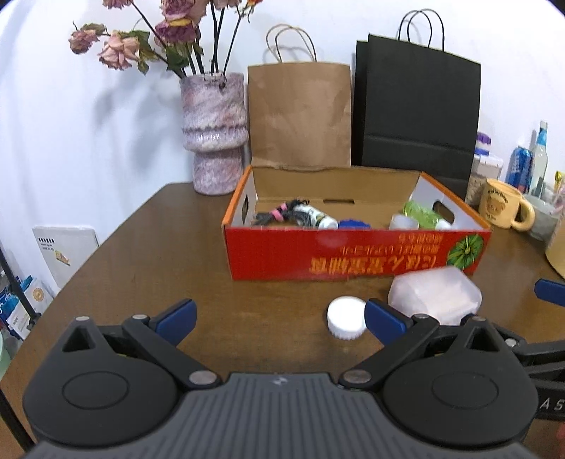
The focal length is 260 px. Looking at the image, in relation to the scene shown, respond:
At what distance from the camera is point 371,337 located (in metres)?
0.223

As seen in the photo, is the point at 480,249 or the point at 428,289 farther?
the point at 480,249

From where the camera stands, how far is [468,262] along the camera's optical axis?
11.08 inches

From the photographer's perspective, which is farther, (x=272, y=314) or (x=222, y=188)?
(x=222, y=188)

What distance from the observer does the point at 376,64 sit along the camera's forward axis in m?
0.375

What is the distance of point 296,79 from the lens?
0.448 m

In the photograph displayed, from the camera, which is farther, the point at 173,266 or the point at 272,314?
the point at 173,266

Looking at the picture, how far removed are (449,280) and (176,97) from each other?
24.82 inches

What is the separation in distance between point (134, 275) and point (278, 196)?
0.943ft

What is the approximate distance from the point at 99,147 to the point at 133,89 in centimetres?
20.1

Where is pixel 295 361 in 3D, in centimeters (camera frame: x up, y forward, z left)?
(-10.6, 20.5, -1.2)

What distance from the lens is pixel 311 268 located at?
28.3 centimetres

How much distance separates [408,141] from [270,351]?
43.8cm

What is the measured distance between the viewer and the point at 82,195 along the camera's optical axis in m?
0.660

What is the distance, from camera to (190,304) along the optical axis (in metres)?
0.125

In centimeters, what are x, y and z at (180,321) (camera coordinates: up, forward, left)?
(-4.0, 11.3, 4.7)

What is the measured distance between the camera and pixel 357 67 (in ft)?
1.419

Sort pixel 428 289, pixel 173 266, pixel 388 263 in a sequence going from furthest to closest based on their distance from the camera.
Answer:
pixel 173 266
pixel 388 263
pixel 428 289

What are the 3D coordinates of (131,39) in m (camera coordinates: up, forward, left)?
(0.324, 0.289, 0.247)

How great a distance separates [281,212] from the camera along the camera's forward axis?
0.397m

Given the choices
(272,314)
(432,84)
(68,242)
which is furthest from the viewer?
(68,242)

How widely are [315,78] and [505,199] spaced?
17.92 inches

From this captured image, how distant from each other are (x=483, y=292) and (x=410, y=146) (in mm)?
303
